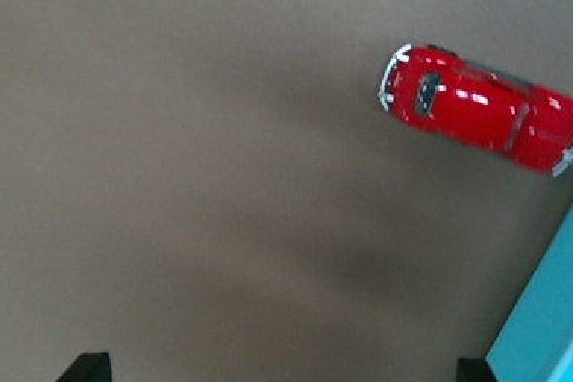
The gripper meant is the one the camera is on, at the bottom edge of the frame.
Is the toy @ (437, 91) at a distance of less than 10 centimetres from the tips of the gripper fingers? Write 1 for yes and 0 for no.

0

